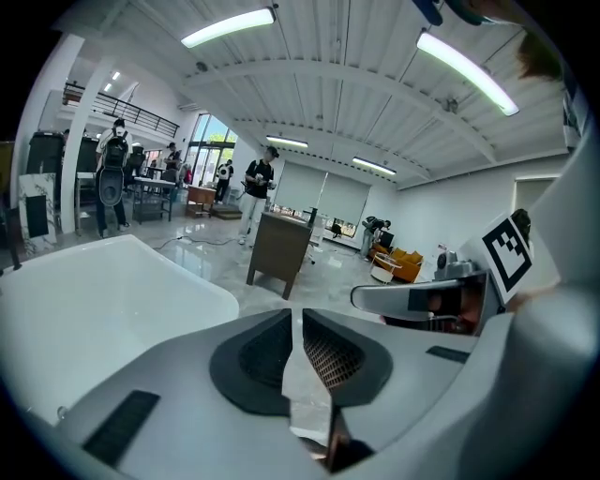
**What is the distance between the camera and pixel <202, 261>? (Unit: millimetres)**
1494 mm.

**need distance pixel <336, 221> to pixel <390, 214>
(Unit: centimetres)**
194.7 cm.

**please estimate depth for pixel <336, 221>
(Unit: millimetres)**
4762 mm.

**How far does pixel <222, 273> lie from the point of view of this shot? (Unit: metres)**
1.423 m.

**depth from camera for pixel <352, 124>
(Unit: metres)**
2.283 m.

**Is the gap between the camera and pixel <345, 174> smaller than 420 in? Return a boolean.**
True

